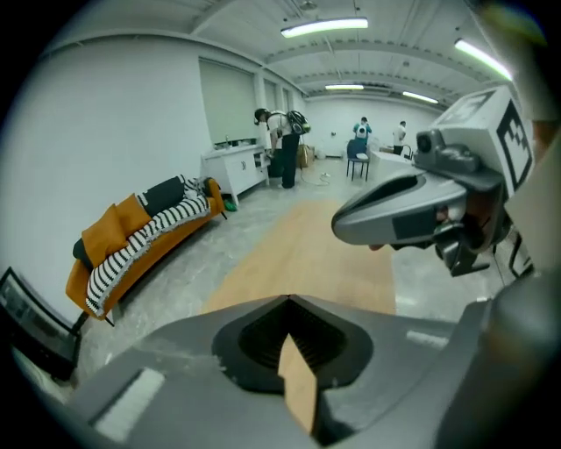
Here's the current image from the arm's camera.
<question>How far into the scene is pixel (x=215, y=217), counting from the camera, in feet?</question>
<answer>approx. 4.9 ft</answer>
<question>As seen in the photo, which lies farther from the camera: the white cabinet at (x=235, y=169) or the table at (x=307, y=255)?</question>
<answer>the white cabinet</answer>
<question>How much deeper does pixel (x=367, y=118) sit in the image than pixel (x=269, y=153), in feet?</question>
<answer>approx. 3.5 ft</answer>
<question>How far from the camera would you say pixel (x=240, y=206) is, in feet?</question>
<answer>approx. 5.4 ft</answer>
<question>At what distance from the camera does pixel (x=195, y=201) appear, in feet?</question>
<answer>approx. 3.6 ft</answer>
<question>Along the viewing direction, how far away is pixel (x=274, y=236), in feet?</question>
<answer>approx. 1.7 ft</answer>
